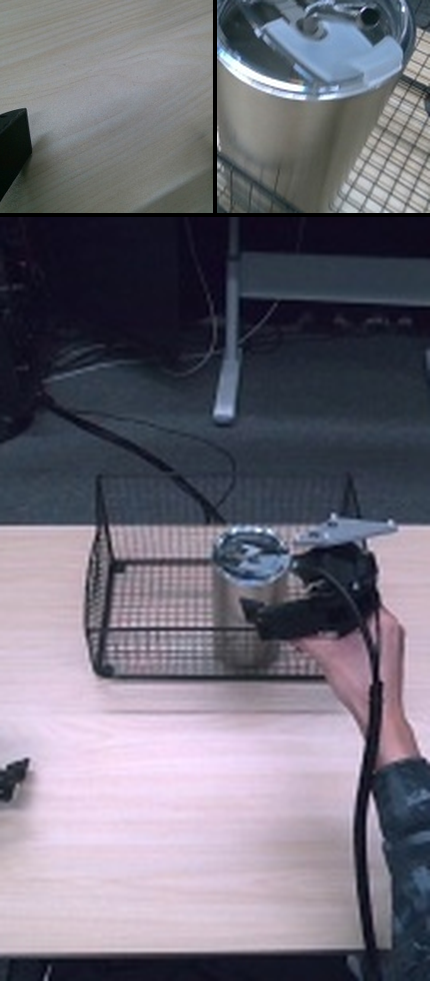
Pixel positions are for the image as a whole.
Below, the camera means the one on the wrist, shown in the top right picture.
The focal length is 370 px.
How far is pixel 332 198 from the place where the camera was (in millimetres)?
241

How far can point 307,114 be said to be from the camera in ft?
0.471

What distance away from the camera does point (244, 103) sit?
147mm

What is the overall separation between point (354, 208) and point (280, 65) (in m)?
0.178

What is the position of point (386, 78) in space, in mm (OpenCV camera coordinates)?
(23, -11, 147)

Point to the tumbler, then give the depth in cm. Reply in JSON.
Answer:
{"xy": [307, 82], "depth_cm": 13.8}

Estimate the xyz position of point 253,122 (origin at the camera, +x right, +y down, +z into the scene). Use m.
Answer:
(-0.030, 0.007, 0.155)

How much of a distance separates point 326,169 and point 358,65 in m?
0.065

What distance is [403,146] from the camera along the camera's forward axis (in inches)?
12.91

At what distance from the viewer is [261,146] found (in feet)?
0.553

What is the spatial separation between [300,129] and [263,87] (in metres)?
0.027

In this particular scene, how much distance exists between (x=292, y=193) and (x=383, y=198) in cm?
11.4

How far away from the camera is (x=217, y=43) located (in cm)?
14.0

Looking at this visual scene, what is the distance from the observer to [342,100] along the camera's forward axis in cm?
14.0

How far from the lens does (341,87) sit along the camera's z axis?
13.9 cm
